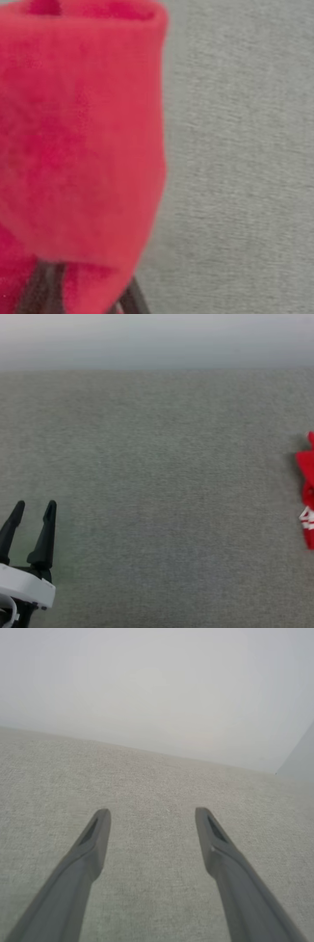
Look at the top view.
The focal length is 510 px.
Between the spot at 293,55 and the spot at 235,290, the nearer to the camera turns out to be the spot at 235,290.
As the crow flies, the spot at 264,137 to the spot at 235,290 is 9 cm.
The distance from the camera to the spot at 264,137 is 29 cm.
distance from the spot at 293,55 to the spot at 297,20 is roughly 3 cm
